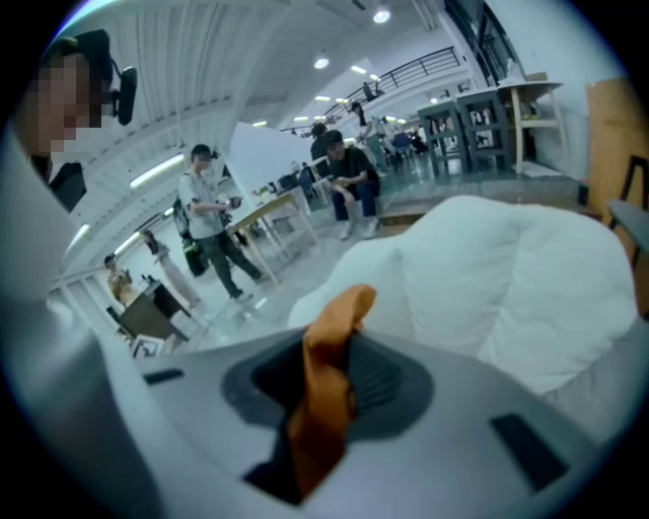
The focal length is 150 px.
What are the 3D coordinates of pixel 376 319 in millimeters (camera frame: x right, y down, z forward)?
(110, 148, 321)

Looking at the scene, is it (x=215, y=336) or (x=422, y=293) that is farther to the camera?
(x=215, y=336)

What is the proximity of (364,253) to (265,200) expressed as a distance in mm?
1853

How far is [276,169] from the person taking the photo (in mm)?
4309

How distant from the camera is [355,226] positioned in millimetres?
1883

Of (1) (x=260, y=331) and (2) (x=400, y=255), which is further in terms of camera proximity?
(1) (x=260, y=331)

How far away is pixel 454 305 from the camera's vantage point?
0.209m

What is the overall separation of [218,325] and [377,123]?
365.6 cm

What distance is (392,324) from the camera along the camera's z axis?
30.7 centimetres

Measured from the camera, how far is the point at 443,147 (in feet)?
4.808

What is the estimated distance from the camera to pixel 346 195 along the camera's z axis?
1432 mm

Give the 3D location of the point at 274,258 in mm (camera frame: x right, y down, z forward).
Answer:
(-823, 66, 2253)

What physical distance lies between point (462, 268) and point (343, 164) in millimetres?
1542

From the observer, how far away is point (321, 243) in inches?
75.41

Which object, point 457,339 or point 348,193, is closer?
point 457,339

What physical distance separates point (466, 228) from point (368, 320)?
270 mm

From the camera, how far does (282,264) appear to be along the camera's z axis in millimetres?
1933
